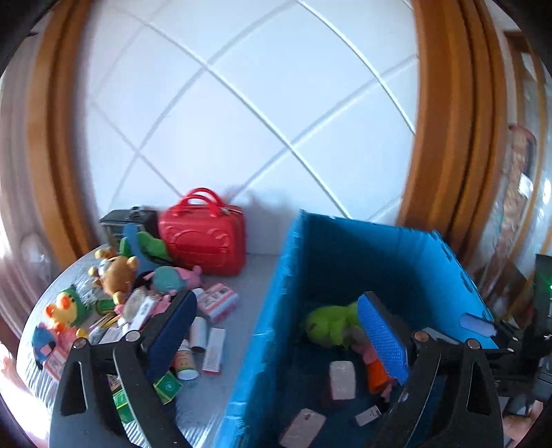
The scene depth at pixel column 352, row 385 is 29.3 cm.
The scene depth at pixel column 442, row 259 is 40.2 cm.
The scene depth at pixel column 105, row 270 is 44.1 cm.
The scene depth at pixel column 130, row 194 is 75.4 cm.
